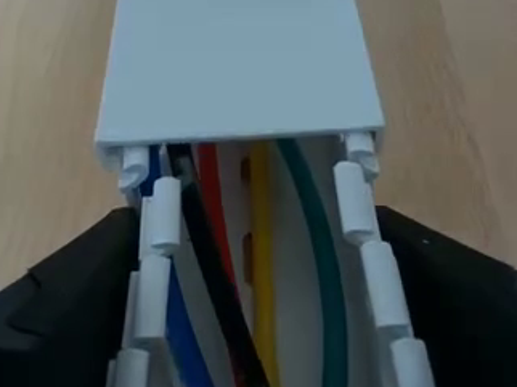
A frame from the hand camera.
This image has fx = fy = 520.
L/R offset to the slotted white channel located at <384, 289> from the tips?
1.7cm to the right
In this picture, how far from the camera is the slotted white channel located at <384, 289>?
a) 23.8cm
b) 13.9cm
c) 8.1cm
c
